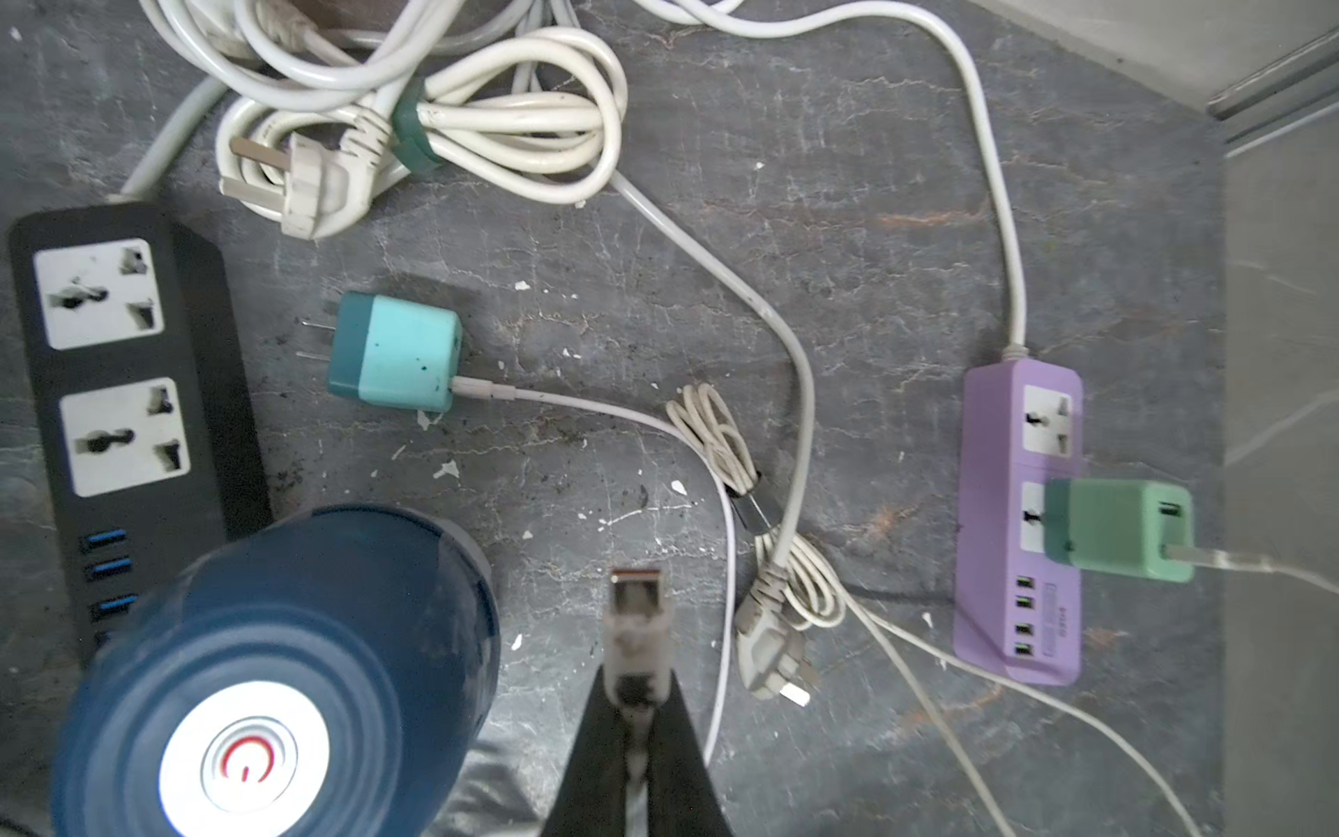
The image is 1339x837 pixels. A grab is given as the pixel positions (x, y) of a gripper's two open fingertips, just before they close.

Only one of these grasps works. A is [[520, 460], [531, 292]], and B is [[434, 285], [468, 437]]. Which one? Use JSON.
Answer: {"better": "B", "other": "slips"}

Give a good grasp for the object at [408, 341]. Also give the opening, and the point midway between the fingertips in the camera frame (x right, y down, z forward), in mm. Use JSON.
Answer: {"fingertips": [[427, 440], [451, 296]], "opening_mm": 63, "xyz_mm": [-93, -22, 213]}

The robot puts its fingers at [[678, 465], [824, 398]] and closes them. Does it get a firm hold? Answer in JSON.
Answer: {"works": true}

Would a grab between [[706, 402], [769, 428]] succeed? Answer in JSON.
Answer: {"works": false, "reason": "too_narrow"}

